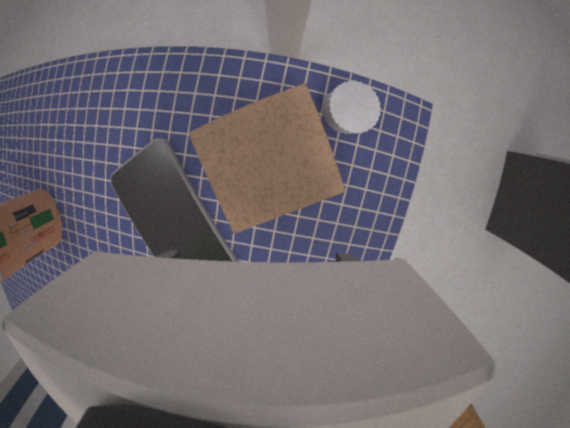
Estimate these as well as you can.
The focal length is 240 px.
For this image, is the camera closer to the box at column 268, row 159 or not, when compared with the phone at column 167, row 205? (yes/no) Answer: Yes
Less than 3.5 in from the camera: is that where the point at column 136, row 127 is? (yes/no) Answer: No
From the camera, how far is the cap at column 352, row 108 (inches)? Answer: Approx. 6.0 in
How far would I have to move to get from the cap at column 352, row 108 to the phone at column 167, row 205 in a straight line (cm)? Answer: Approx. 16.6 cm
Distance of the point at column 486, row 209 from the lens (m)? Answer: Approx. 0.878 m
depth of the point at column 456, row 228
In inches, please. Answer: Approx. 35.5 in
